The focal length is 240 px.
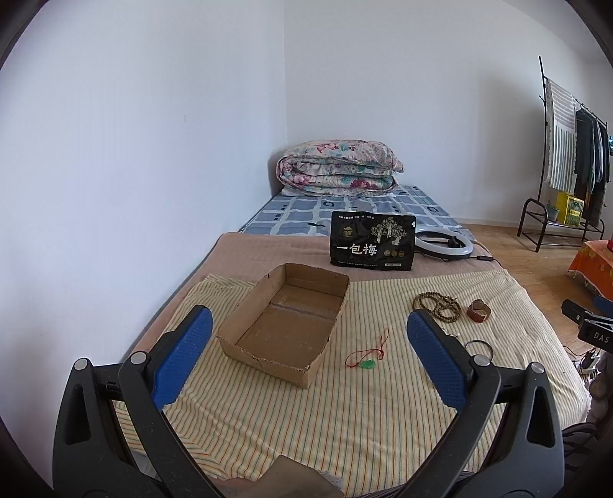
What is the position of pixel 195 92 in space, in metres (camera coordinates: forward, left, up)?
(0.542, 0.333, 0.442)

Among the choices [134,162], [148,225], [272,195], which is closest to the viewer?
[134,162]

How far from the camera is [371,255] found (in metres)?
0.628

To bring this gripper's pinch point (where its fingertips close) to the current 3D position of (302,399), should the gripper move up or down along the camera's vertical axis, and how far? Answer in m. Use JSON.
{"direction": "down", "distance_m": 0.207}

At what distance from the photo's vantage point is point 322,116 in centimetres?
159.7

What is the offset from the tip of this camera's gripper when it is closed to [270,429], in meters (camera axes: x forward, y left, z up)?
(0.124, 0.052, -0.231)

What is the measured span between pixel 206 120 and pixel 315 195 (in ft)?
2.718

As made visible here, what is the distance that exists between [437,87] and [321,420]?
206.5cm

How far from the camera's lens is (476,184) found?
162.0cm

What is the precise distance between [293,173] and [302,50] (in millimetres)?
1056

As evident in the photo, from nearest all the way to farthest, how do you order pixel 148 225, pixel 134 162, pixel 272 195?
1. pixel 134 162
2. pixel 148 225
3. pixel 272 195

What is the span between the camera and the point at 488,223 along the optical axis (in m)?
1.742

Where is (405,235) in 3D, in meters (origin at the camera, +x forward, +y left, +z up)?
(0.601, -0.265, 0.017)

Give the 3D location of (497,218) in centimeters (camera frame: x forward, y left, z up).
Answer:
(169.8, -180.8, 22.4)

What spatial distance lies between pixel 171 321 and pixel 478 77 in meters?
2.436

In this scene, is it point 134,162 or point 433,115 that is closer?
point 134,162

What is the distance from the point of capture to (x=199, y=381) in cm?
31.8

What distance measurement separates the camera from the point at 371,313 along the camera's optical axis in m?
0.474

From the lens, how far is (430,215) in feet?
3.535

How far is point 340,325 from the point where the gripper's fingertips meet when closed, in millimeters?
351

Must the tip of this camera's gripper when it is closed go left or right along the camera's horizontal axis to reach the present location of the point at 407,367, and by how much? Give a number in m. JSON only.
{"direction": "right", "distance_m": 0.172}

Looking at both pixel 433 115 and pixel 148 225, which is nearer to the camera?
pixel 148 225

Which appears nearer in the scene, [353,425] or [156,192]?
[353,425]

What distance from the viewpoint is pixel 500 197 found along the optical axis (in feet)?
5.271

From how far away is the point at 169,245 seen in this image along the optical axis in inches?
20.98

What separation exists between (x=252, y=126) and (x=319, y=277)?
33.38 inches

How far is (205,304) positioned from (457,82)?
216.8 centimetres
